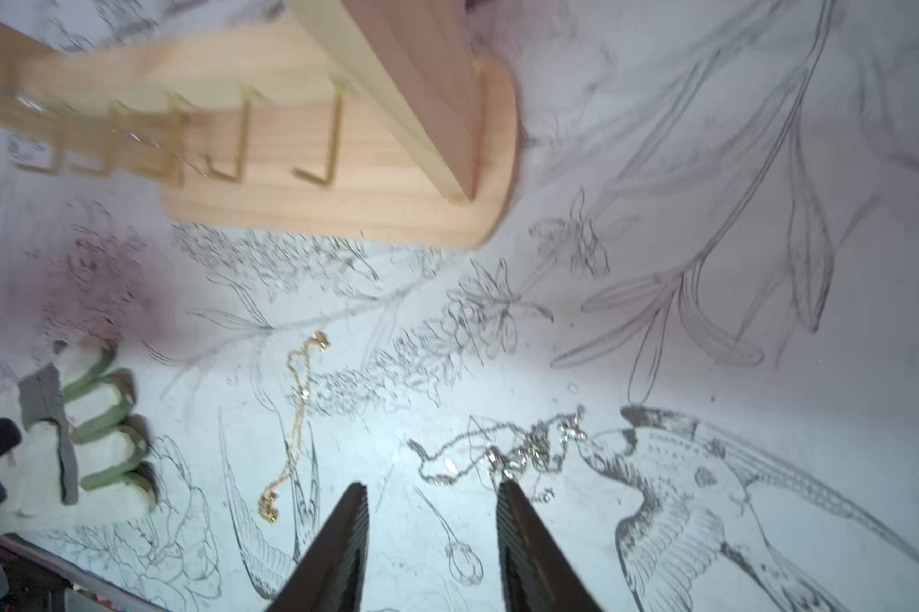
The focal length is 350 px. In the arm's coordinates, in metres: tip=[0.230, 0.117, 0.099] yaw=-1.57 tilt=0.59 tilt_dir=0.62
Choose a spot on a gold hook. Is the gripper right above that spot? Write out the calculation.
Gold hook: pixel (299, 173)
Going straight down, the gripper lands at: (498, 411)
Error right in the image ~ -0.115 m
Error up in the image ~ 0.124 m
Image right, in the arm's axes = (cos(yaw), sin(yaw)) = (cos(-1.57), sin(-1.57)) = (0.001, -1.000)
Image up, in the arm's axes = (-sin(yaw), cos(yaw)) = (1.000, 0.001)
Move = error right * image right + error up * image up = -0.115 * (0.001, -1.000) + 0.124 * (1.000, 0.001) = (0.124, 0.115) m
New position = tip + move = (0.230, 0.117) + (0.124, 0.115) = (0.354, 0.232) m
Distance to move = sqrt(0.124**2 + 0.115**2) = 0.169 m
Lined up (within 0.02 m)? 0.169 >= 0.02, so no
